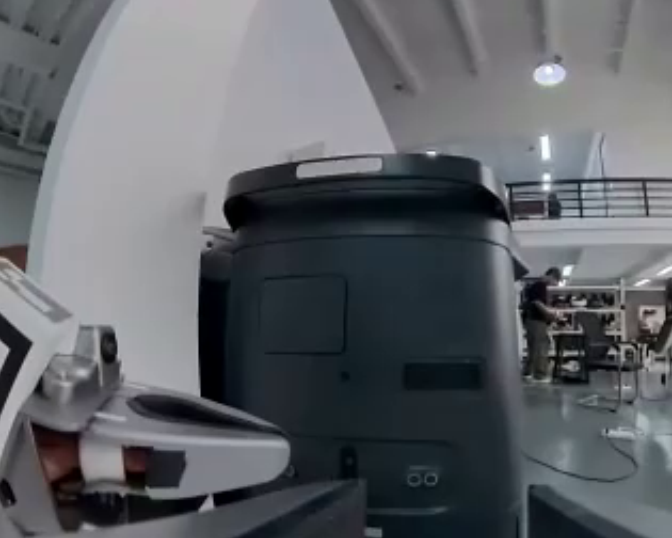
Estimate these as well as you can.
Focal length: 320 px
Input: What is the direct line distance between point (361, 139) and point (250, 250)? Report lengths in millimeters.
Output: Around 2655 millimeters.
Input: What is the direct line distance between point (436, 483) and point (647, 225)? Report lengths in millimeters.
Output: Around 5796 millimeters.
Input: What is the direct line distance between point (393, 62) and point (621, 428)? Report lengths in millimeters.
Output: Around 6323 millimeters.
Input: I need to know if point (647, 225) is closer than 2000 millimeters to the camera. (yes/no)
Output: No.
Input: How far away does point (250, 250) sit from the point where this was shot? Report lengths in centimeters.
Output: Around 60 centimeters.
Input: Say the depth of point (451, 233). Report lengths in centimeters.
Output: Around 48 centimeters.
